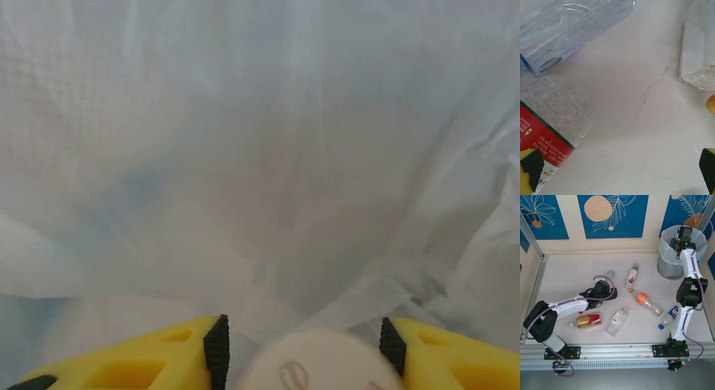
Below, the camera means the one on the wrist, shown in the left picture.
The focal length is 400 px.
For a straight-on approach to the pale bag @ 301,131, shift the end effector 0.00 m to the left and 0.02 m up.
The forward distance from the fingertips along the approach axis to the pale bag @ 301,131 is 0.09 m.
